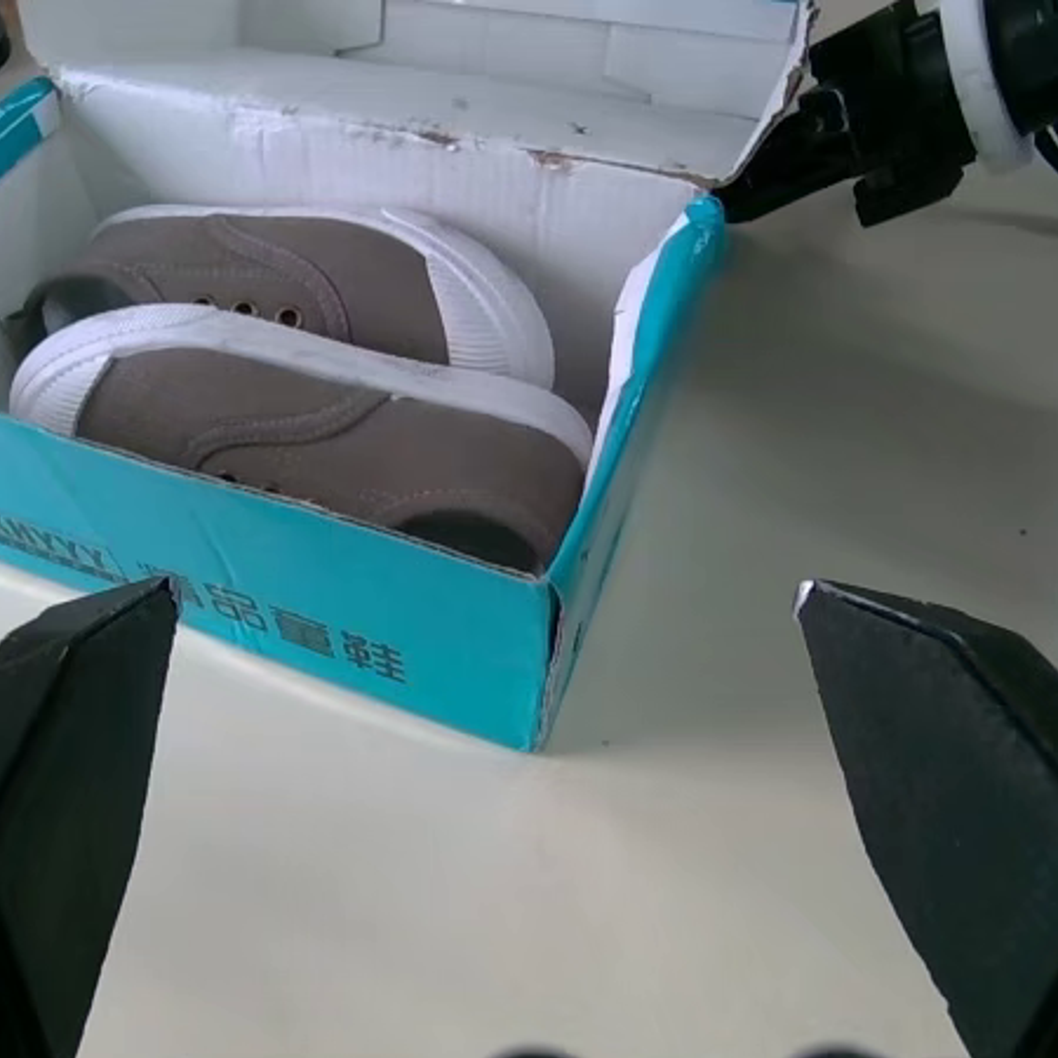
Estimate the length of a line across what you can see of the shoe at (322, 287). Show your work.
Actual span ≈ 14.5 cm
Endpoints: (68, 267), (537, 304)
Span in the image = sqrt((537 - 68)^2 + (304 - 267)^2) = 470 px
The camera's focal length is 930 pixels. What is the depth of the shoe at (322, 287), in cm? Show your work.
Distance from the camera = focal length * actual span / span in the image = 930 * 14.5 / 470 = 28.7 cm
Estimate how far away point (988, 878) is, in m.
0.071
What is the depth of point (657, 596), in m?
0.261
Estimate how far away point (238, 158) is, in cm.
29.5
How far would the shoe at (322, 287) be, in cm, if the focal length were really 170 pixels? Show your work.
Distance from the camera = focal length * actual span / span in the image = 170 * 14.5 / 470 = 5.2 cm
